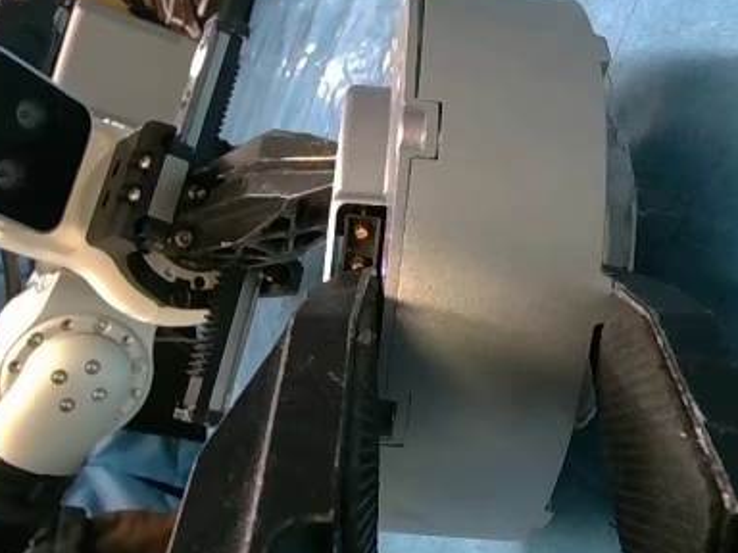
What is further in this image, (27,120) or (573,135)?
(27,120)

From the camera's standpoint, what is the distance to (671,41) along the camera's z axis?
140 mm

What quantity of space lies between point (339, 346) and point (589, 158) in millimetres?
40

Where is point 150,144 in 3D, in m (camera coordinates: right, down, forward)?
(-0.061, -0.037, 0.213)

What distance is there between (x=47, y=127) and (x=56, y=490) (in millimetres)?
168

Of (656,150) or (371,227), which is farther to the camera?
(656,150)

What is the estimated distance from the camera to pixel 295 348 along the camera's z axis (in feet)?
0.25

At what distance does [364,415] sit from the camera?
72 millimetres

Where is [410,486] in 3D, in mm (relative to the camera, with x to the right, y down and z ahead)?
(5, 27, 100)

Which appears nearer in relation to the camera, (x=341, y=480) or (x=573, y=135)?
(x=341, y=480)

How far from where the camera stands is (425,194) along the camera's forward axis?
0.300ft

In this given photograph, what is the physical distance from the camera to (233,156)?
7.89 inches

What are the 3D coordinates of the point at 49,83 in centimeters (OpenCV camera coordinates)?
(-8.8, -5.3, 20.9)

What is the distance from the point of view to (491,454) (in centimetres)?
9.5

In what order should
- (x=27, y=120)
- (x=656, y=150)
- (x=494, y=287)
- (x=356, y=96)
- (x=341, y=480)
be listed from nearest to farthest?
(x=341, y=480) < (x=494, y=287) < (x=356, y=96) < (x=656, y=150) < (x=27, y=120)

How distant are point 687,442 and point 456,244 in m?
0.04

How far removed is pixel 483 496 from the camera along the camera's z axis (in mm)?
100

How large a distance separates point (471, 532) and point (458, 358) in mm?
33

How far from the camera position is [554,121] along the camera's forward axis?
0.09m

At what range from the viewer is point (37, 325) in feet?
0.94

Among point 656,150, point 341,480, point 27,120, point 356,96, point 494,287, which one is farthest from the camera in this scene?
point 27,120

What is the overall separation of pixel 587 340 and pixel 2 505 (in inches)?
11.13

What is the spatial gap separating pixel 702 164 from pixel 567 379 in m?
0.06
